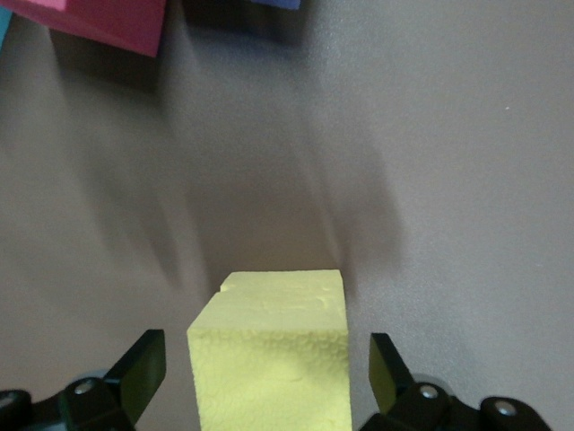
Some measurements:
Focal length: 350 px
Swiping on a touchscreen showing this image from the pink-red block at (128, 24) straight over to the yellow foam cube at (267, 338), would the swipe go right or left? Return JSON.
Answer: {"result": "right"}
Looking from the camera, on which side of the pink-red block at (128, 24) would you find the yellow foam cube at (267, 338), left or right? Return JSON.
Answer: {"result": "right"}
